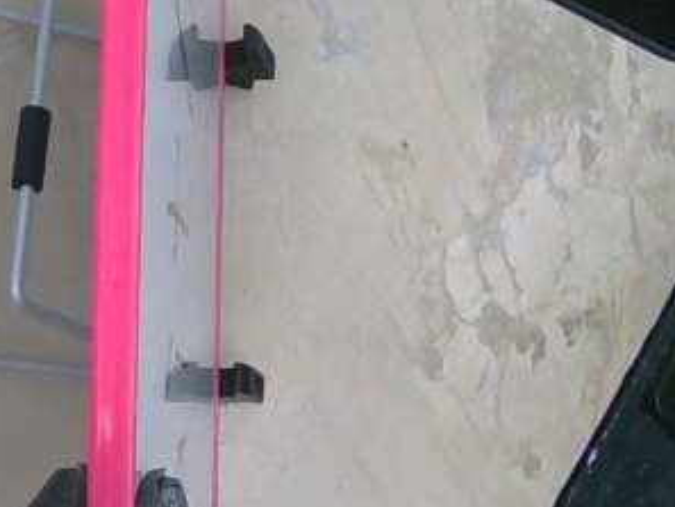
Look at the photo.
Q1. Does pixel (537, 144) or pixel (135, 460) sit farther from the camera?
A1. Pixel (537, 144) is further.

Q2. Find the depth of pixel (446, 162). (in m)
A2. It's about 0.534 metres away.

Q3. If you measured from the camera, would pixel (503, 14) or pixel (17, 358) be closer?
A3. It's pixel (17, 358).

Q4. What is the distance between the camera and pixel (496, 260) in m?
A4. Estimated at 0.540 metres.

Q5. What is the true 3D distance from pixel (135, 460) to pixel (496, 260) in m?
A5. They're about 0.436 metres apart.

